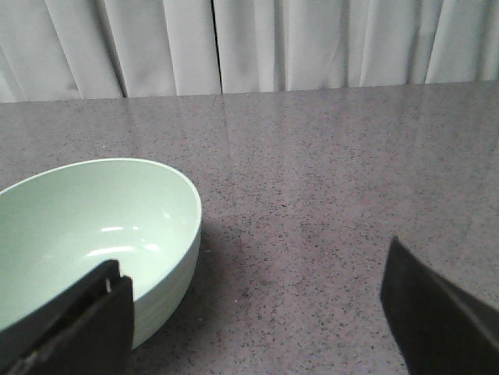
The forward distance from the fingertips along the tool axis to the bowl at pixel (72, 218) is ten inches.
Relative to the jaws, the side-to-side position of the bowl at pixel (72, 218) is seven inches left.
